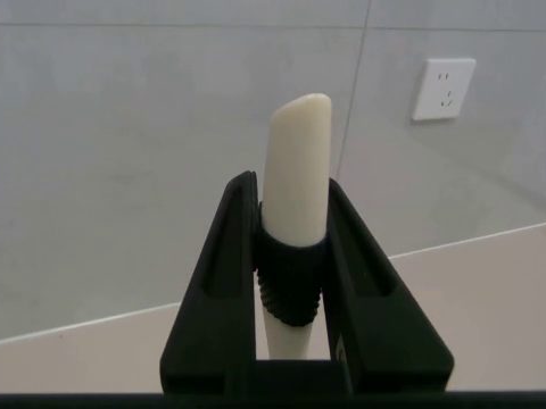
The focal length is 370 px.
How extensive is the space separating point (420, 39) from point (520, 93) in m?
0.241

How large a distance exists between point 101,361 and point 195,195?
0.246 meters

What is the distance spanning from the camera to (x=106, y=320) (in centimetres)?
50.6

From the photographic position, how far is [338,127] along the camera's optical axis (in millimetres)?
510

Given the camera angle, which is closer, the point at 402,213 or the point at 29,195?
the point at 29,195

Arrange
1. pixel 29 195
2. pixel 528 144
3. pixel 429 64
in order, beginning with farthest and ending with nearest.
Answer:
pixel 528 144, pixel 429 64, pixel 29 195

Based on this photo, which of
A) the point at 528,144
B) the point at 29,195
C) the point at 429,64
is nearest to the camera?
the point at 29,195

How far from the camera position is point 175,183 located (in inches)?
17.90

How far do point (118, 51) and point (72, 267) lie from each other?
0.268 metres

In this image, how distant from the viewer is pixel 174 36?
0.376 m

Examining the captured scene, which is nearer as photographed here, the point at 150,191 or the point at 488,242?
the point at 150,191

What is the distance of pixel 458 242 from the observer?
0.758 meters

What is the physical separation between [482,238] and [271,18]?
0.638 meters

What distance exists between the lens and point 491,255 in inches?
29.30

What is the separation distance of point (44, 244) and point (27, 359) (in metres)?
0.161

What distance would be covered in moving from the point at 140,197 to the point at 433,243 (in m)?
0.553

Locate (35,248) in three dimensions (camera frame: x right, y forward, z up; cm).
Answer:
(-28.2, 42.6, -5.2)

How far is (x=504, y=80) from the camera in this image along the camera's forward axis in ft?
1.911

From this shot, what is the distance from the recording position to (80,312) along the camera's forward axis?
0.486 metres

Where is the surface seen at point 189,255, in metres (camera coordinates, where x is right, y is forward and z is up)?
(-0.117, 0.512, -0.070)

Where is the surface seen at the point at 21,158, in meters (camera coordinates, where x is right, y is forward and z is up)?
(-0.263, 0.374, 0.048)

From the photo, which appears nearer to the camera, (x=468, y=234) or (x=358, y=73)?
(x=358, y=73)

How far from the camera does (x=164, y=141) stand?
424mm
